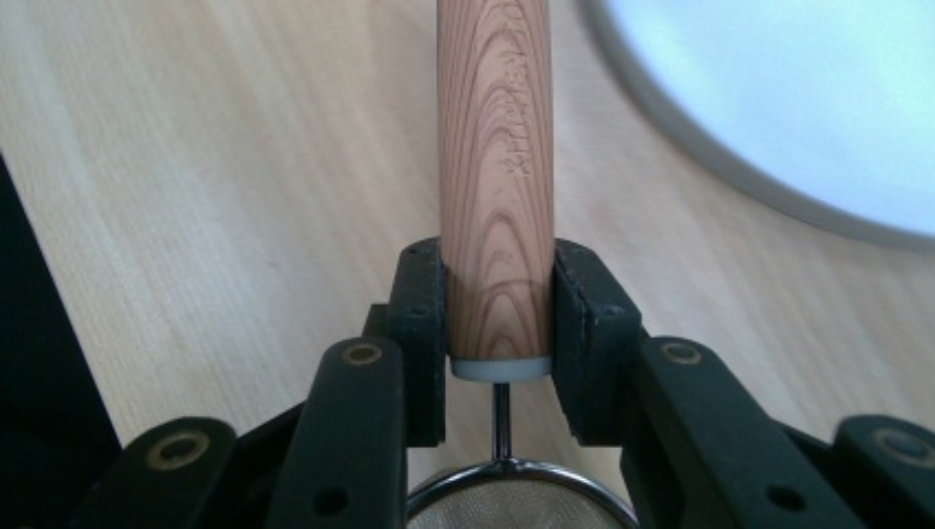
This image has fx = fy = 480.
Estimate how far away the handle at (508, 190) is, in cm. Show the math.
Actual span ≈ 2.2 cm
Edge pixels: (442, 192), (552, 190)
Apparent span = √((552 - 442)² + (192 - 190)²) = 110 px
Depth = focal length · actual span / apparent span = 480 · 2.2 / 110 = 9.6 cm
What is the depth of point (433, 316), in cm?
7.7
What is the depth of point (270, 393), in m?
0.14
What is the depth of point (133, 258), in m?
0.14
